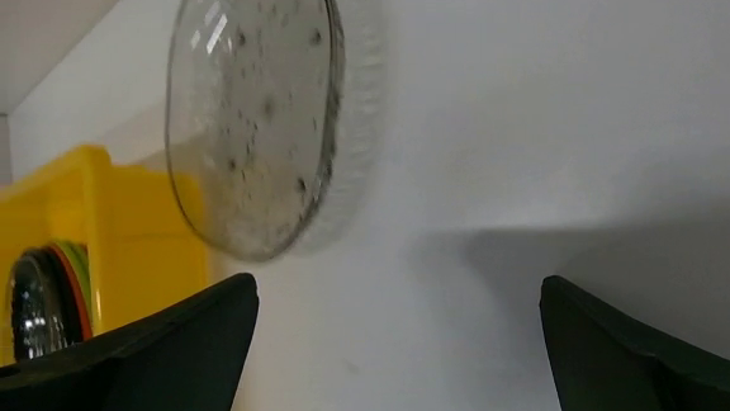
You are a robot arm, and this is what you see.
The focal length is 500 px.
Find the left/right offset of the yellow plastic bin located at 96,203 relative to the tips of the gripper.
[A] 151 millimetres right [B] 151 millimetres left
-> B
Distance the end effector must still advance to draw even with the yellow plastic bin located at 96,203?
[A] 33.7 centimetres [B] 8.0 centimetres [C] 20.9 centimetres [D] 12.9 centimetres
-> B
